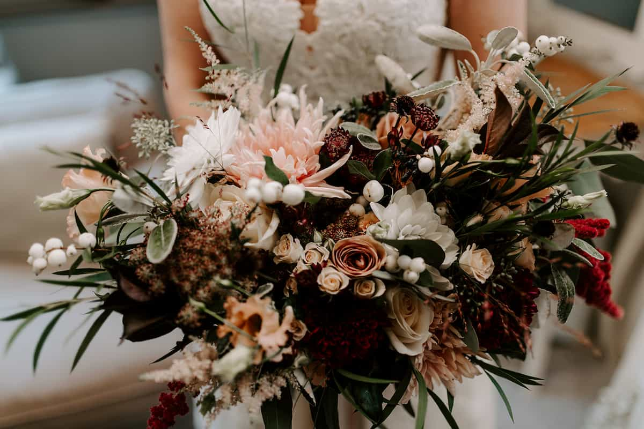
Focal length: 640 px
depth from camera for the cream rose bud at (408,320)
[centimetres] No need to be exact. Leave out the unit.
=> 59
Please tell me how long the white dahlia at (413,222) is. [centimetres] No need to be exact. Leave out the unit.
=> 9
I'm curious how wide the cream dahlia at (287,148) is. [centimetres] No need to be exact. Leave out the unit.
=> 11
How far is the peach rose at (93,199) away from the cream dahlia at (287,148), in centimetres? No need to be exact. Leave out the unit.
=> 19
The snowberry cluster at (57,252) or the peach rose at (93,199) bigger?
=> peach rose
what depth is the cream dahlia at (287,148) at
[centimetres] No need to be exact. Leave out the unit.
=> 61
